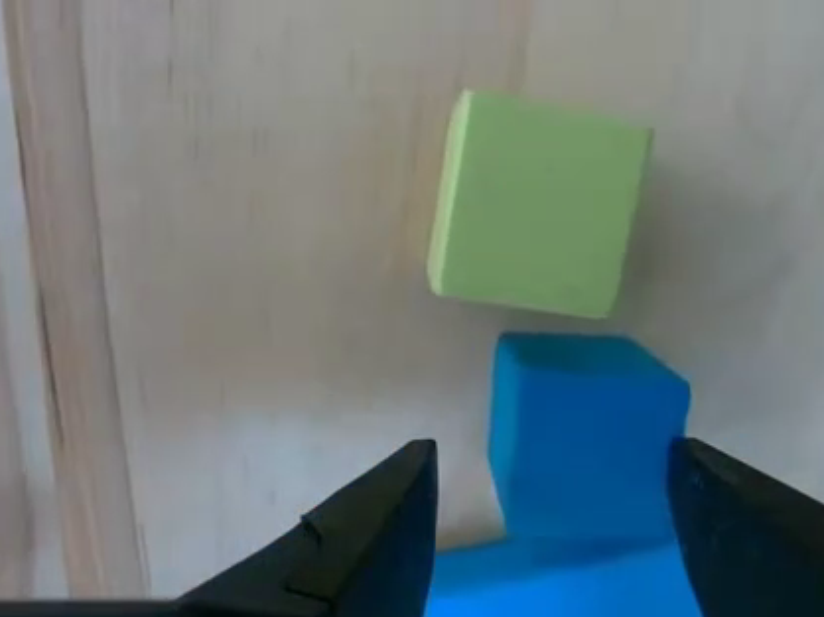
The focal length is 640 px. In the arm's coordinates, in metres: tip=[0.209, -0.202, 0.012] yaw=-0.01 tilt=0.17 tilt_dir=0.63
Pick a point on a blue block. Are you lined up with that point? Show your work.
Blue block: pixel (588, 403)
Going straight down, the gripper lands at: (561, 471)
Offset right in the image ≈ 0.004 m
Offset up in the image ≈ 0.012 m
Image right, in the arm's axes = (cos(yaw), sin(yaw)) = (cos(-0.01), sin(-0.01)) = (1.000, -0.010)
Image up, in the arm's axes = (-sin(yaw), cos(yaw)) = (0.010, 1.000)
Move = offset right · image right + offset up · image up = 0.004 · (1.000, -0.010) + 0.012 · (0.010, 1.000) = (0.004, 0.012) m
New position = tip + move = (0.209, -0.202) + (0.004, 0.012) = (0.213, -0.190) m
Distance to move = √(0.004² + 0.012²) = 0.013 m
Lined up (within 0.02 m)? 0.013 < 0.02, so yes
